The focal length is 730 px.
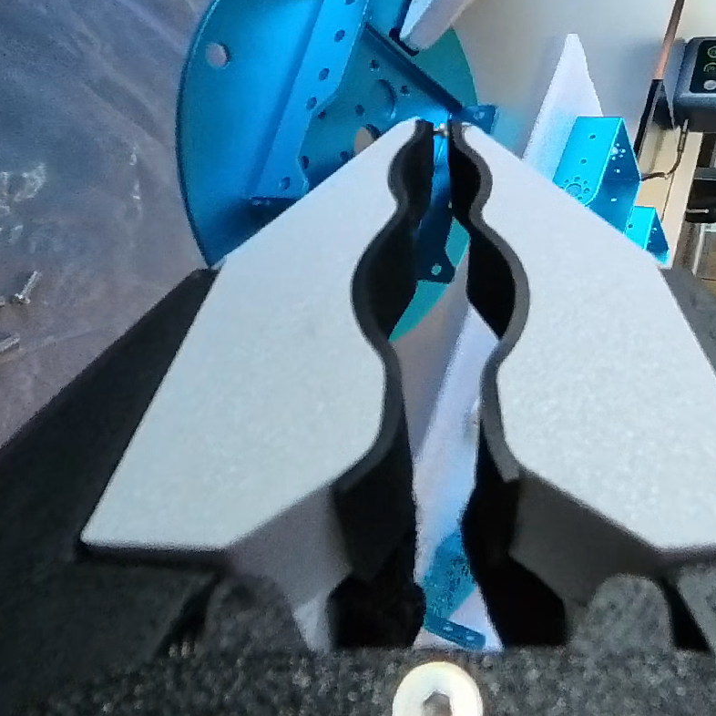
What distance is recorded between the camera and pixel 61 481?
0.077 metres

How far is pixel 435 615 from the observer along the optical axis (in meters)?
0.324

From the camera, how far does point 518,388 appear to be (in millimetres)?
79

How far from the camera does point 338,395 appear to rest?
81 millimetres

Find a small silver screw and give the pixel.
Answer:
(441, 131)

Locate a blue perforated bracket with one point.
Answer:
(333, 80)

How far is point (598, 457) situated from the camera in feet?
0.237

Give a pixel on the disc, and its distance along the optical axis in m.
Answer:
[238,89], 0.120 m

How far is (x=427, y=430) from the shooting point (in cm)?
31.0
